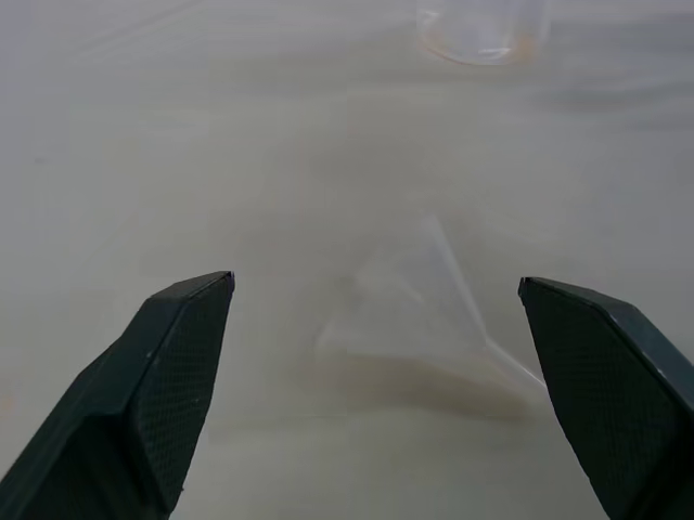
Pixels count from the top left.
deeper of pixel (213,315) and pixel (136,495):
pixel (213,315)
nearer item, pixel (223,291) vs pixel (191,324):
pixel (191,324)
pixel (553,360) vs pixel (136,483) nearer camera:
pixel (136,483)
